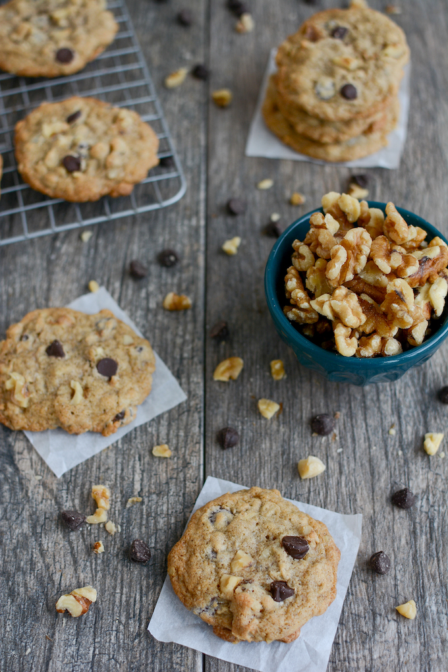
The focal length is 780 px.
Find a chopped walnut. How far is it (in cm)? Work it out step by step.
Pixel: (76, 601)
Edge pixels: (56, 610), (96, 592)
Apparent size = sqrt((96 - 56)^2 + (610 - 592)^2) = 44 px
Physical size ≈ 1.9 cm
Depth = focal length * physical size / apparent size = 780 * 1.9 / 44 = 33.7 cm
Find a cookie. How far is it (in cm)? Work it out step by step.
Pixel: (253, 567)
Edge pixels: (169, 553), (336, 580)
Apparent size = sqrt((336 - 169)^2 + (580 - 553)^2) = 169 px
Physical size ≈ 7.3 cm
Depth = focal length * physical size / apparent size = 780 * 7.3 / 169 = 33.7 cm
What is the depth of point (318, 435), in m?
0.38
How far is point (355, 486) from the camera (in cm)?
36.9
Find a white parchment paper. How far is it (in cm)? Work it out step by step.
Pixel: (95, 441)
Edge pixels: (58, 476), (141, 334)
Apparent size = sqrt((141 - 58)^2 + (476 - 334)^2) = 164 px
Physical size ≈ 8.1 cm
Depth = focal length * physical size / apparent size = 780 * 8.1 / 164 = 38.5 cm
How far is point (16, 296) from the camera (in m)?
0.42
